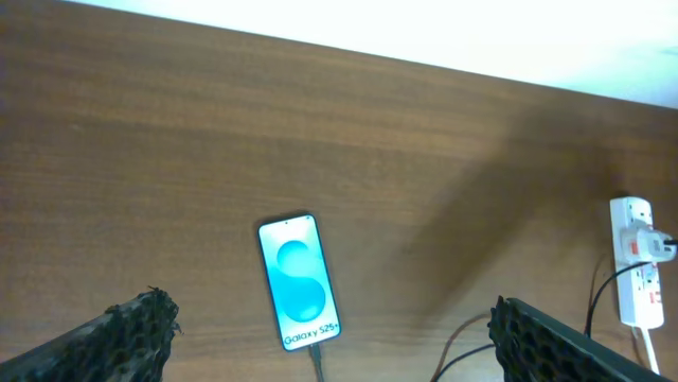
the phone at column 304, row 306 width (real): 7 cm.
